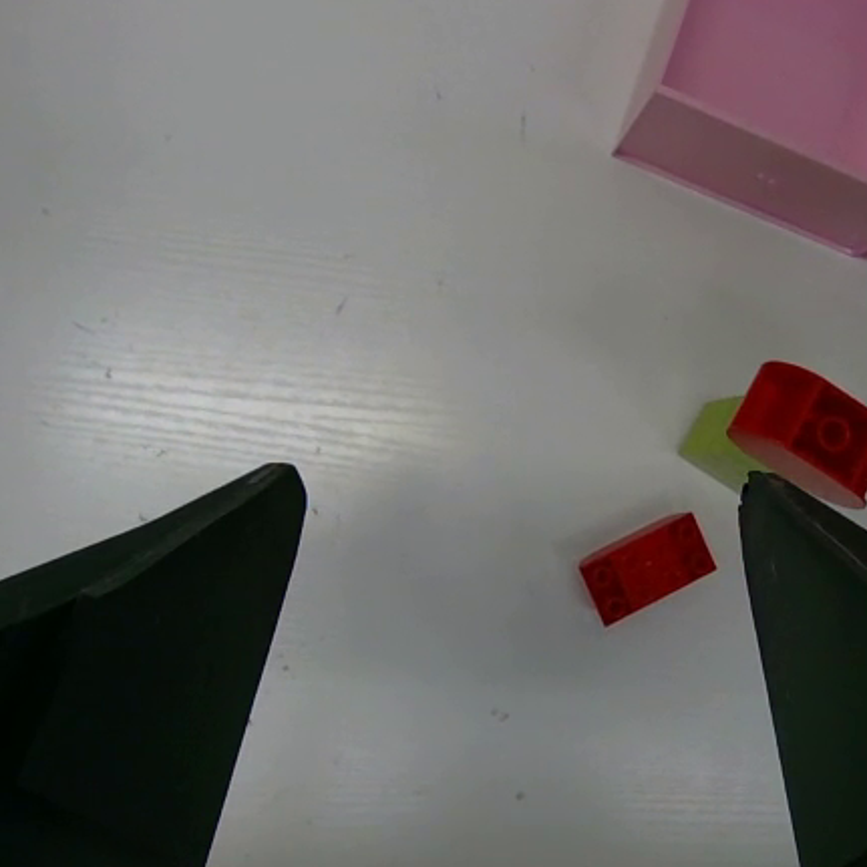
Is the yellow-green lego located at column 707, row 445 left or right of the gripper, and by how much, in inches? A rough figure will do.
3 in to the right, approximately.

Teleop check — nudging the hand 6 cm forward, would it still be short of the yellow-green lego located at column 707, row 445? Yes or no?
yes

